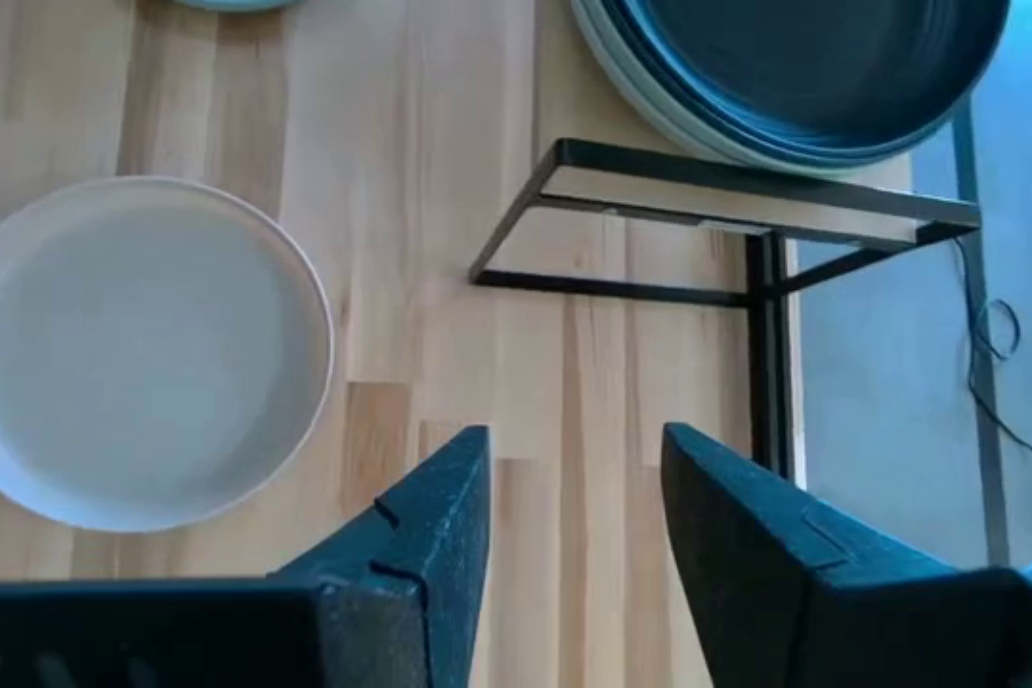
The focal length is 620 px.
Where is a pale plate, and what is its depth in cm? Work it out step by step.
Position in the image: (130, 364)
Edges: (131, 178), (131, 530)
Span in pixels = 530 - 178 = 352 px
Physical span ≈ 18.7 cm
Depth = focal length * physical span / span in pixels = 620 * 18.7 / 352 = 32.9 cm
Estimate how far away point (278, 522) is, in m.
0.346
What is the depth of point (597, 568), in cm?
39.3
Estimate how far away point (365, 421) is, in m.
0.366
